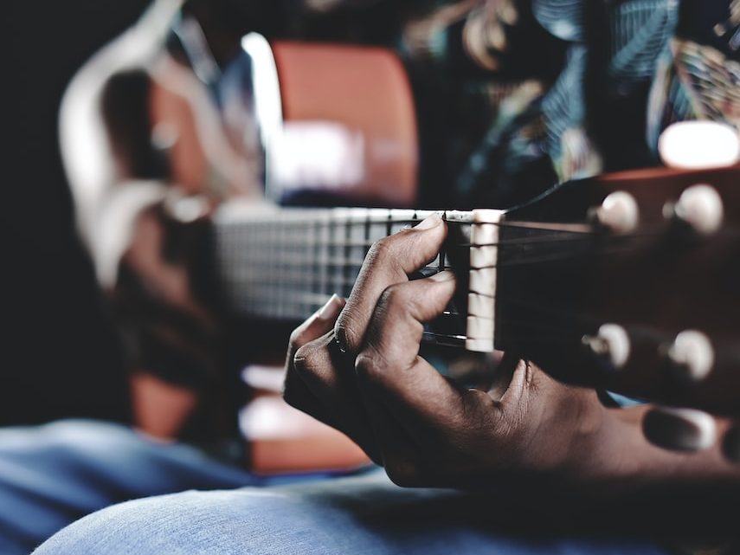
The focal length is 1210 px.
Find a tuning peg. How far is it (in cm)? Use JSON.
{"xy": [679, 429], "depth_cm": 37.2}
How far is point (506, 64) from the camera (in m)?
0.59
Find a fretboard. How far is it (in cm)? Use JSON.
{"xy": [298, 254], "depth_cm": 57.6}
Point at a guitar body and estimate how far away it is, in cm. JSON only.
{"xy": [285, 170], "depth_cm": 64.1}
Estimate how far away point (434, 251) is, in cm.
41.7
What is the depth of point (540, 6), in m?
0.56
